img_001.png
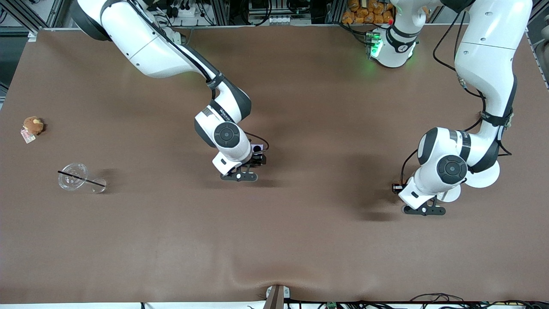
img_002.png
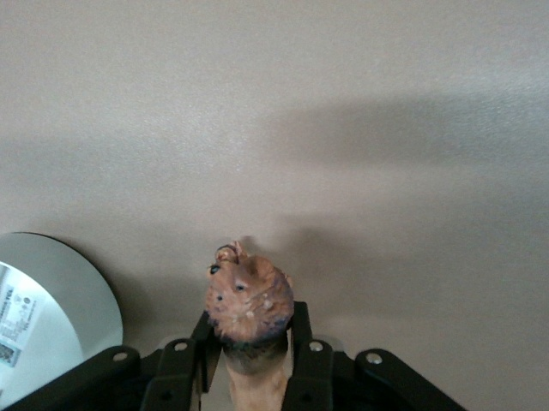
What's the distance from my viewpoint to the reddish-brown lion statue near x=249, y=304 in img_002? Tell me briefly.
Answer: Maybe 11.1 cm.
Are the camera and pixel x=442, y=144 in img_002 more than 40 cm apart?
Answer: No.
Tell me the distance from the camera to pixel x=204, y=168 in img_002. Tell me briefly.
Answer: About 18.4 cm from the camera.
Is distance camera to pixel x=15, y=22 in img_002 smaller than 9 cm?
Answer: No.
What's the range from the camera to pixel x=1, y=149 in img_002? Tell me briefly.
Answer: Estimated at 19.4 cm.
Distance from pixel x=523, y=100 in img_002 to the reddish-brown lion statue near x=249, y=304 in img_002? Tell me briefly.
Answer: Looks like 16.1 cm.
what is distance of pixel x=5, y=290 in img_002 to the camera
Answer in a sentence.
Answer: I'd estimate 18.6 cm.
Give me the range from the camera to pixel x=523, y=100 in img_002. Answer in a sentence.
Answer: Its depth is about 16.0 cm.
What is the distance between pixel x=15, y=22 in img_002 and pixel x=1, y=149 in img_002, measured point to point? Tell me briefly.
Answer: ~7.1 cm
